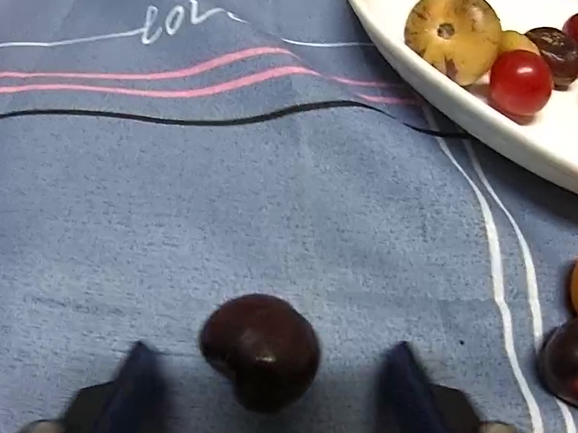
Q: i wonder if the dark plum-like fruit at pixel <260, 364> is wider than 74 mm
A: No
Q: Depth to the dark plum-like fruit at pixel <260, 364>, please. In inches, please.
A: 4.0
